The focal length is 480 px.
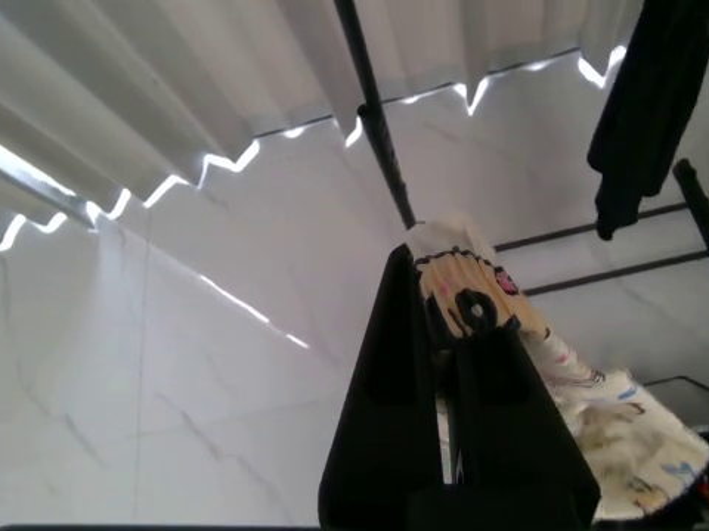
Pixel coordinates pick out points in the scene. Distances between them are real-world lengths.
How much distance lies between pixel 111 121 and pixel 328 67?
58.2 centimetres

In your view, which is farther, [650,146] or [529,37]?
[529,37]

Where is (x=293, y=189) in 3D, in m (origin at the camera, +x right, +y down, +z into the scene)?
(-0.184, -0.232, 1.485)

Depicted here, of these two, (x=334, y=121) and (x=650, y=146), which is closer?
(x=650, y=146)

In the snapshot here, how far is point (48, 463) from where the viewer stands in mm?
1360

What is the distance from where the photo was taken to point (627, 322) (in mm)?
1122

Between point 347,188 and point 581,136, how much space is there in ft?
2.255

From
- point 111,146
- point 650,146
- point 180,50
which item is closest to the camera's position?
point 650,146

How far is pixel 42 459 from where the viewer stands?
137.0 centimetres

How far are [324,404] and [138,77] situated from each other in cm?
93.5

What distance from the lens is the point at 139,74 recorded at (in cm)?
119.6

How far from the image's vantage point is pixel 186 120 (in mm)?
1355

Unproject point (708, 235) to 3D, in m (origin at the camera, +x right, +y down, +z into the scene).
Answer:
(0.877, -0.075, 1.126)

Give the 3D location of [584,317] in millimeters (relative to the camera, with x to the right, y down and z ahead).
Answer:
(569, 130, 1151)

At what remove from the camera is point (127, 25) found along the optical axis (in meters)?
1.071

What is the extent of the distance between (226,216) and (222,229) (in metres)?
0.045

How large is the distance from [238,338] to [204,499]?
16.21 inches

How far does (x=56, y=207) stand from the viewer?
1.520 metres

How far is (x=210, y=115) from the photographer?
137.3 centimetres

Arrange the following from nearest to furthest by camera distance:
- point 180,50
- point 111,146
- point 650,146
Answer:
point 650,146 → point 180,50 → point 111,146

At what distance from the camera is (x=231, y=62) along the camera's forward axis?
4.049 ft

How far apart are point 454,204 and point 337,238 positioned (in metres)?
0.347

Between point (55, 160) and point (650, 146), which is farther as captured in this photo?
point (55, 160)
